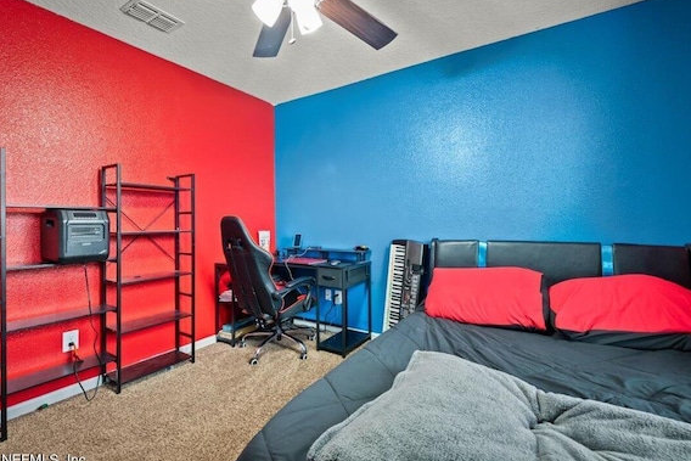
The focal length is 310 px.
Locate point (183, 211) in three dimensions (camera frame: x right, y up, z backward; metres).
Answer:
(-1.51, 0.18, -2.88)

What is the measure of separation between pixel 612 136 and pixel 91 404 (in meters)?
3.98

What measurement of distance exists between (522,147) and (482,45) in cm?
94

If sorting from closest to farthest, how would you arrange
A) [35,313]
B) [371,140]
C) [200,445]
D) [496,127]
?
[200,445] → [35,313] → [496,127] → [371,140]

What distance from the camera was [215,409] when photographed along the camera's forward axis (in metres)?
2.03

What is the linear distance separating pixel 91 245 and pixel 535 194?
3204mm

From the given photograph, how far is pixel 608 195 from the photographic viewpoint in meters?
2.21

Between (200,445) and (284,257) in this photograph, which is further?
(284,257)

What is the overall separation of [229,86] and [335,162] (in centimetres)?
136

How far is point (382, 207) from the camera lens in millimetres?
3142

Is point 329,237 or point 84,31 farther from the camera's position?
point 329,237

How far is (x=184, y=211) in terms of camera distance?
2.88 m

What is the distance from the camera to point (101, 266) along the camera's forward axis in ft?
7.77

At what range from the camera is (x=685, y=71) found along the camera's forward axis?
2.00 metres

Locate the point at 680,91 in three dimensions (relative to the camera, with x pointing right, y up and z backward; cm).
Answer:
(213, 89, -202)

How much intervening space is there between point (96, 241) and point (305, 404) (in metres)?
1.95

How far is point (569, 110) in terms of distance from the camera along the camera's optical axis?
91.2 inches

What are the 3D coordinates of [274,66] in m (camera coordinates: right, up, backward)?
(-0.66, 1.52, -2.85)

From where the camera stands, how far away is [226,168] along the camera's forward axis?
3.27m

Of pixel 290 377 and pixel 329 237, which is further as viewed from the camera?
pixel 329 237

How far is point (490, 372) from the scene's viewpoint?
39.6 inches

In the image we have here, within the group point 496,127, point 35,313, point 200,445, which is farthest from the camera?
point 496,127

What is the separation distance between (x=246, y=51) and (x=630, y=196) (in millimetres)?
3081
